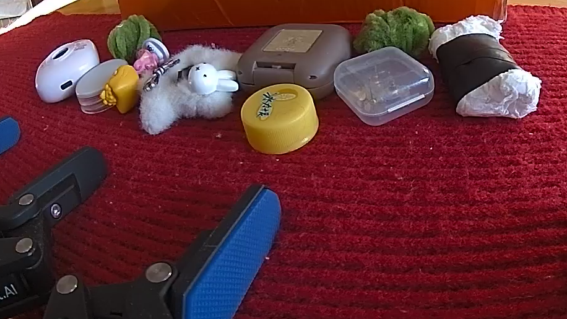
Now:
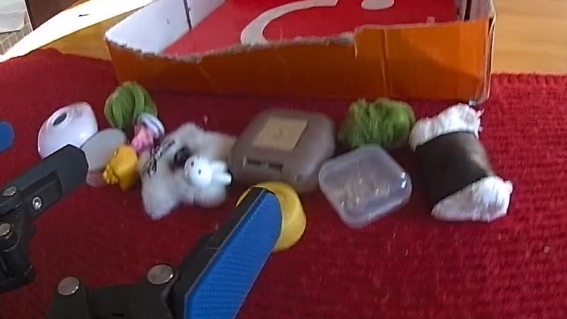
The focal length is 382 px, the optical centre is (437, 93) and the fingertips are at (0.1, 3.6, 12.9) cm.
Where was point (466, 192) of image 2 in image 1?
[494, 83]
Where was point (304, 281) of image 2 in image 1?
[315, 180]
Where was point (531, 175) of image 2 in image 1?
[556, 83]
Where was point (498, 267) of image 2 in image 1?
[533, 162]
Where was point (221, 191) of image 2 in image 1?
[227, 100]
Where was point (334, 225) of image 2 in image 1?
[350, 125]
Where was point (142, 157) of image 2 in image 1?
[143, 76]
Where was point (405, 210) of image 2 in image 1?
[427, 109]
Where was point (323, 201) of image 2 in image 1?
[338, 103]
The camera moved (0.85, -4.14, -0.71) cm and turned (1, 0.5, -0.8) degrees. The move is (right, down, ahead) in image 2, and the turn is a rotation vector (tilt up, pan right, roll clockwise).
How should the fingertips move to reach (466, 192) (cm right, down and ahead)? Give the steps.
Same point in image 1: (494, 83)
Lens distortion: small
Without the rotation = (494, 83) rotated by (-1, -0.5, 0.8) degrees = (491, 90)
Disparity in y = 90 − 192 = -102 px
Pixels from centre = 90 − 93 = -3 px
Depth = (focal length × move down − pixels from centre × move ahead) ÷ disparity = (382 × (-4.14) − (-3) × (-0.71)) ÷ (-102) = (-1581.48 − 2.13) ÷ (-102) = -1583.61 ÷ (-102) = 15.5 cm
Right of the camera = (x − centre x) × depth ÷ focal length = (466 − 437) × 15.5 ÷ 382 = 1.2 cm
Down from the camera = (y − centre y) × depth ÷ focal length = (192 − 93) × 15.5 ÷ 382 = 4.0 cm
Offset = (right, down, depth) − fingertips = (1.2, 4.0, 15.5) − (0.1, 3.6, 12.9) = (1.1, 0.4, 2.6) cm
Would the fingertips close on that exact spot? no
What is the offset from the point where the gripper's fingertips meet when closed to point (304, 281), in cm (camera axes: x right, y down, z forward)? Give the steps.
Same point in image 1: (315, 180)
Lens distortion: too large to triangulate
Depth ≈ 12.7 cm
Right of the camera ≈ -5.1 cm
Down from the camera ≈ 7.2 cm
Offset = (right, down, depth) − fingertips = (-5.1, 7.2, 12.7) − (0.1, 3.6, 12.9) = (-5.2, 3.6, -0.2) cm
Would the fingertips close on that exact spot? no
